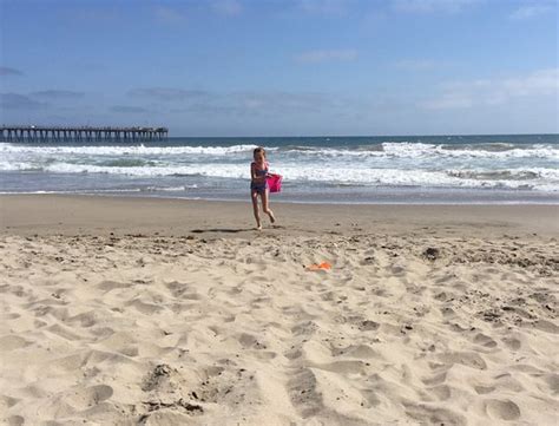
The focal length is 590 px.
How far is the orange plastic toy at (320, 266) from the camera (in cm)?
643.8
